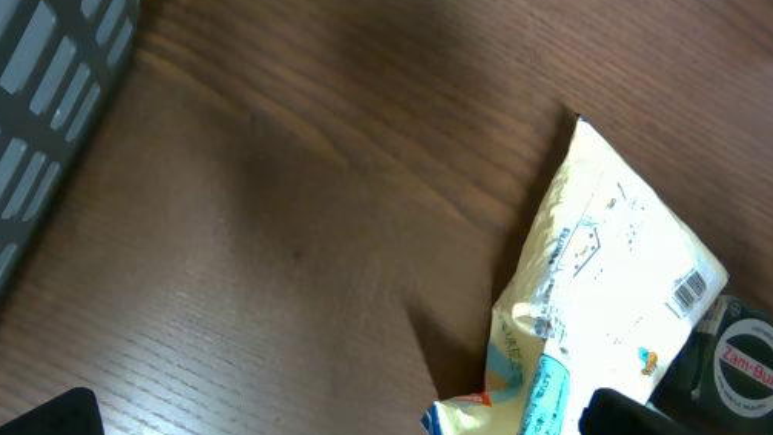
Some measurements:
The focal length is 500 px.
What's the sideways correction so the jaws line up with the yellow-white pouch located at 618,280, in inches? Right 5.6 inches.
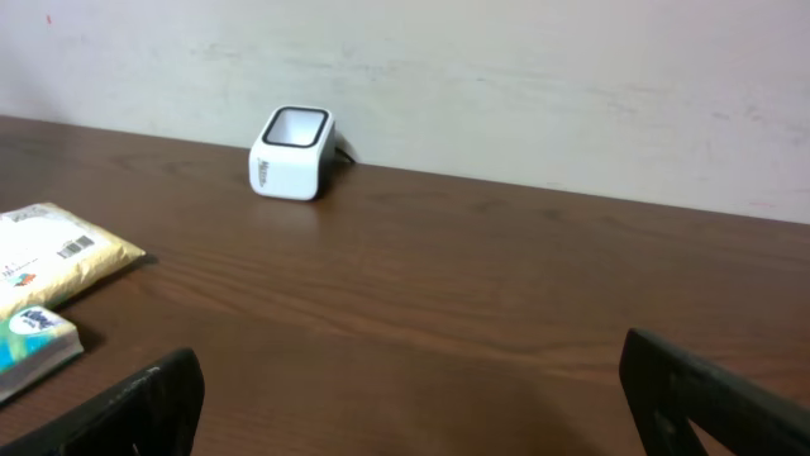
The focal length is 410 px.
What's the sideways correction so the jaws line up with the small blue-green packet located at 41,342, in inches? Left 9.3 inches.
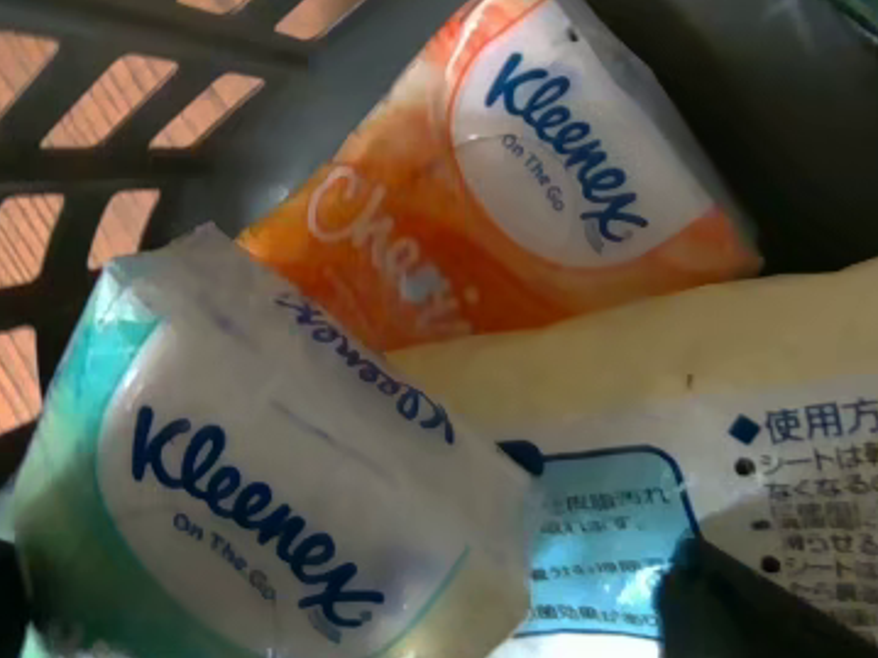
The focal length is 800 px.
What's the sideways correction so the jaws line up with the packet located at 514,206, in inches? Right 1.0 inches.
